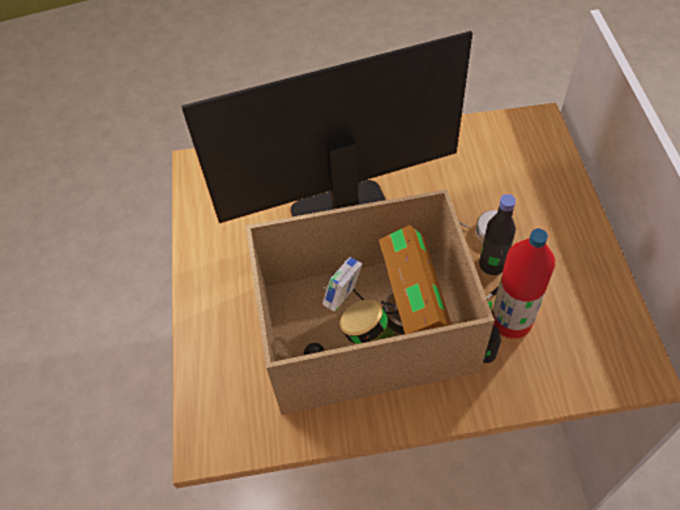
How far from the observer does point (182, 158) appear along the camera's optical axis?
1.750 m

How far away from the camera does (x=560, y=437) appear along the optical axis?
2224 millimetres

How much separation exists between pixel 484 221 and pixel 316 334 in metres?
0.454

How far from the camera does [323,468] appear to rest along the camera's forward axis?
2214 millimetres

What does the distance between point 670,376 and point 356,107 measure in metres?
0.817

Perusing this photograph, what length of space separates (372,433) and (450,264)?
372mm

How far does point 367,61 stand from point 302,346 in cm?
58.3

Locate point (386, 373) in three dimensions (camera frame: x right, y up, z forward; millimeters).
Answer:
(89, -221, 1315)

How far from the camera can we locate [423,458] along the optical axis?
221.3 centimetres

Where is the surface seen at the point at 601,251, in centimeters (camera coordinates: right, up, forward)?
(58.4, 0.9, 154.4)

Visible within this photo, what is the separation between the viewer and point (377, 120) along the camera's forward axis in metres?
1.384

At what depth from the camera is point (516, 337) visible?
143.3 cm

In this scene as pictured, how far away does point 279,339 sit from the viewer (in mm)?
1462

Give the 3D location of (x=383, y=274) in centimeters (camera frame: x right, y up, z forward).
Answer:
(9.5, -4.2, 153.5)

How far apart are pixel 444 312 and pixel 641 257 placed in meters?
0.520

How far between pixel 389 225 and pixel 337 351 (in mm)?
338

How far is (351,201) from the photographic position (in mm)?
1526

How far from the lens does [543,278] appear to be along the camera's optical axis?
1.245m
